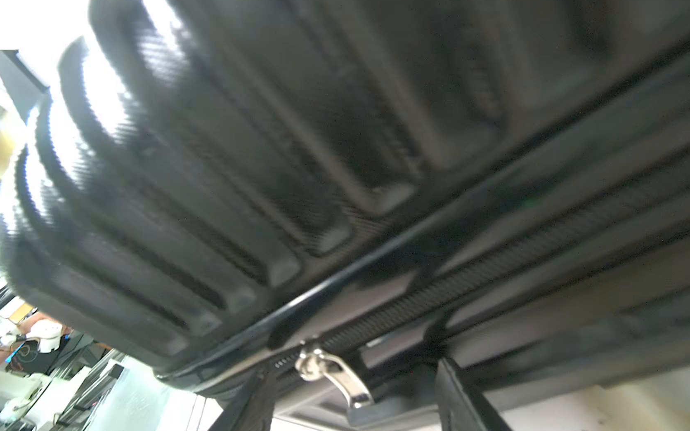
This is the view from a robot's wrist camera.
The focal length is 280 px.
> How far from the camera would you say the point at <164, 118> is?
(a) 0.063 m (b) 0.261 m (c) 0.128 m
a
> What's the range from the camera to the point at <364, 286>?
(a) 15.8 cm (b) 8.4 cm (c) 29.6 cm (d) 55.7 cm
b
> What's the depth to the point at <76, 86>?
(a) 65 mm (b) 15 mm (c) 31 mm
a
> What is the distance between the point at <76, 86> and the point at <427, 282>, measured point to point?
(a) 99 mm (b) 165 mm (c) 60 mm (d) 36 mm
a
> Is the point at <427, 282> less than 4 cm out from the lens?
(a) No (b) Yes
a
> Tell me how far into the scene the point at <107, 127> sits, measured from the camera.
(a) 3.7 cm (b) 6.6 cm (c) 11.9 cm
b
